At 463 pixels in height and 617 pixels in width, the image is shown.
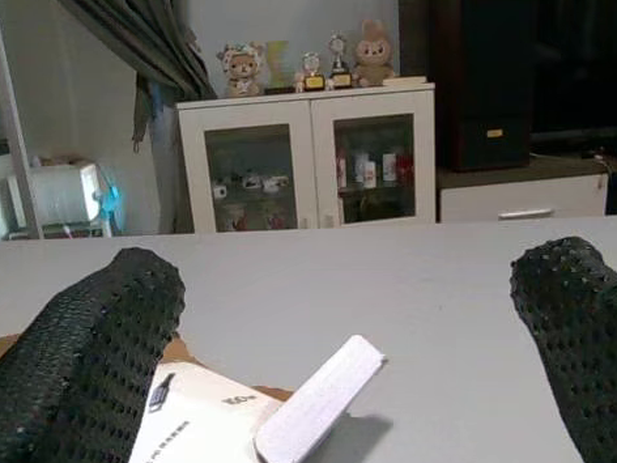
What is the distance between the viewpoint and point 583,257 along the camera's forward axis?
8.8 cm

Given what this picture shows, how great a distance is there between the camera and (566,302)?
8.6 centimetres

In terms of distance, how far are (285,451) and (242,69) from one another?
4.780ft

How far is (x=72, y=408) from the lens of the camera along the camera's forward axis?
64 mm

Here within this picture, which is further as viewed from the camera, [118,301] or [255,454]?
[255,454]

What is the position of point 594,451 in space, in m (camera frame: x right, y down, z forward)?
(0.042, 0.033, 0.079)

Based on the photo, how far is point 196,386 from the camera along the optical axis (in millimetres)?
284

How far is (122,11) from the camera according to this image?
1.512 m

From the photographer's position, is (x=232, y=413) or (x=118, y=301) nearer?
(x=118, y=301)

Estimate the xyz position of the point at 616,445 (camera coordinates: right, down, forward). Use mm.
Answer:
(43, 30, 74)

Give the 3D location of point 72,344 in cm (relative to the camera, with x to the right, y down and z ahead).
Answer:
(-3.0, 1.4, 6.7)

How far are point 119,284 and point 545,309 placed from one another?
7.1 centimetres

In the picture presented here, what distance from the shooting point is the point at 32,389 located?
0.062 m

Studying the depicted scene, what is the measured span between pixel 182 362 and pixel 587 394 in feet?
0.925

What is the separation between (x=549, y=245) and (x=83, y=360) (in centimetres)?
7.8

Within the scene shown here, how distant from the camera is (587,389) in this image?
81 millimetres

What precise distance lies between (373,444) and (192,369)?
0.110m

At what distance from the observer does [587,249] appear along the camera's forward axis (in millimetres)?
90

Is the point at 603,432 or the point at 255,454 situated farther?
the point at 255,454

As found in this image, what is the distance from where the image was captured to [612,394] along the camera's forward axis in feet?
0.244
